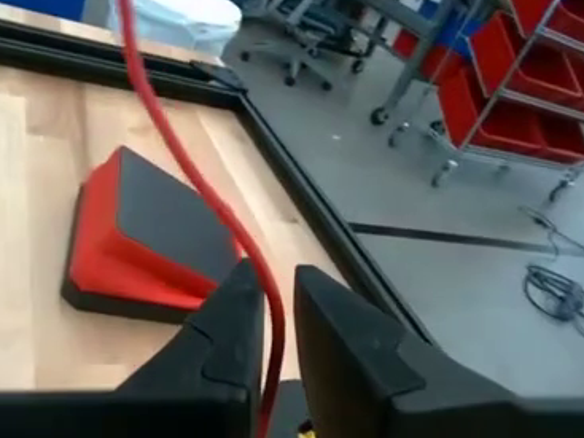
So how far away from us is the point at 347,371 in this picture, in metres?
0.07 meters

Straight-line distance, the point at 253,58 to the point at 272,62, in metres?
0.16 meters

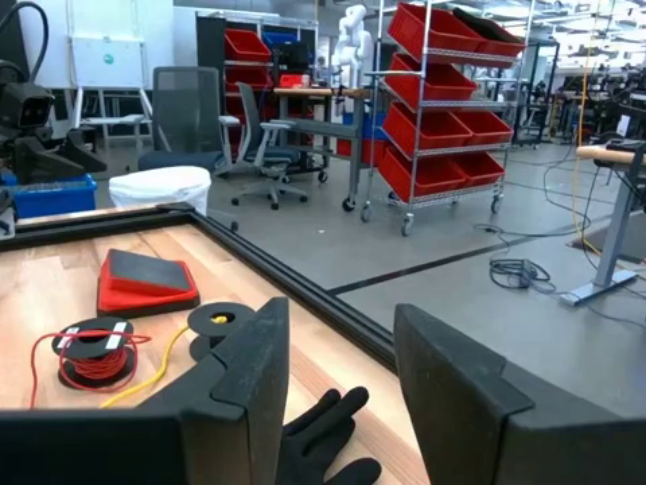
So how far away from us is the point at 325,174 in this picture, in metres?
4.69 meters

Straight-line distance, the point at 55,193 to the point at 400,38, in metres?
2.33 meters

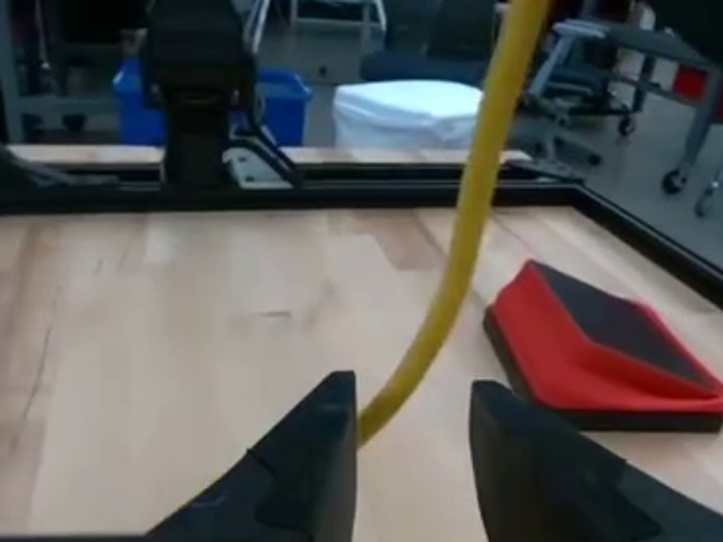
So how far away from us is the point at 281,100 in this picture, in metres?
1.86 meters

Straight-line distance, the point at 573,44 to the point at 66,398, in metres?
3.61 meters

